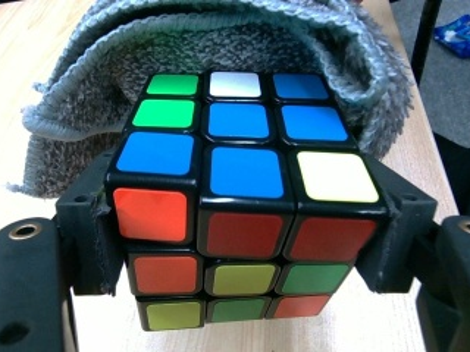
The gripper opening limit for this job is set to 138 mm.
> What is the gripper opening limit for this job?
The gripper opening limit is 138 mm.
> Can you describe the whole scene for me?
You are looking at a puzzle cube with mixed-up coloured stickers, positioned between your black gripper jaws. A bunched grey cloth lies just behind it on a pale wood-grain surface. Past the right edge of that surface, a grey floor and something blue can be seen.
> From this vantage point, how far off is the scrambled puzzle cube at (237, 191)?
Roughly 7.2 centimeters
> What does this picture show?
A scrambled puzzle cube sits between the two dark jaws of your gripper, with a fuzzy grey cloth behind it on a light wooden surface.
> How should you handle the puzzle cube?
Hold it with a gentle, even grip on opposite sides so that its layers don't twist.
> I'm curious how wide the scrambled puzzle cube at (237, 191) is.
Roughly 6.3 centimeters
